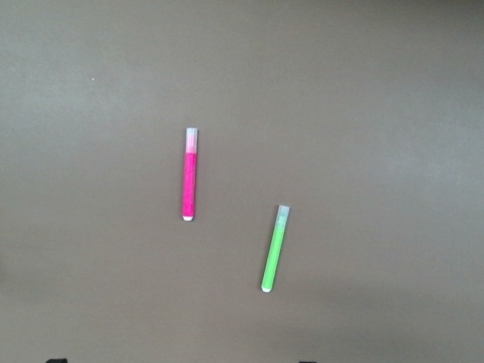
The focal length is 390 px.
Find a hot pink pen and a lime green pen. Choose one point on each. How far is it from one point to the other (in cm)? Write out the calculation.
Hot pink pen: pixel (192, 132), depth ≈ 55.1 cm
Lime green pen: pixel (283, 211), depth ≈ 56.9 cm
Gap across the image ≈ 17.2 cm
Depth gap = 56.9 - 55.1 = 1.8 cm
Distance = √(gap across the image² + depth gap²) = √(17.2² + 1.8²) = 17.3 cm
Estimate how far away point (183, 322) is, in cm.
60.4
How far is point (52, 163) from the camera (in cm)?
56.9
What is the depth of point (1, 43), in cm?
54.4
